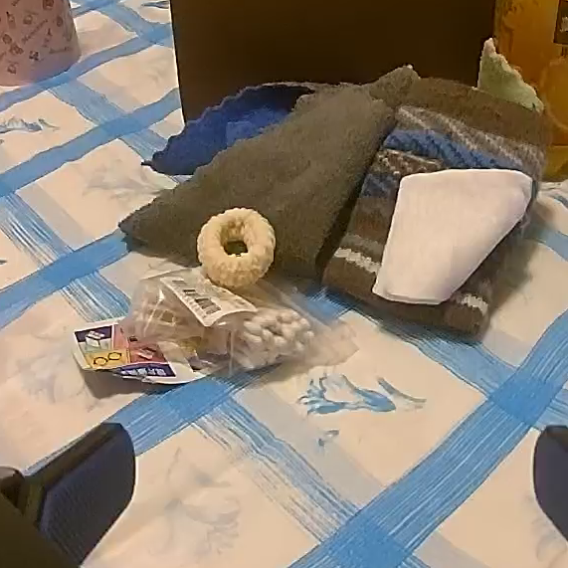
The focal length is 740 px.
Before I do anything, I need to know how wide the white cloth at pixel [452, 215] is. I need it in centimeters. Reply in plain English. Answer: The real-world width of the white cloth at pixel [452, 215] is close to 5.5 cm.
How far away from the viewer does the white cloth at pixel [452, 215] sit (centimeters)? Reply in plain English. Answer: The distance between the lens and the white cloth at pixel [452, 215] is 37.4 cm.
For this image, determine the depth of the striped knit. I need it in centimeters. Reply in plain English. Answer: From the look of it, the striped knit is 41.4 cm from the camera.
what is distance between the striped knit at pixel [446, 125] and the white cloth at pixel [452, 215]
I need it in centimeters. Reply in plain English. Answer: The Euclidean distance from the striped knit at pixel [446, 125] to the white cloth at pixel [452, 215] measures 6.7 cm.
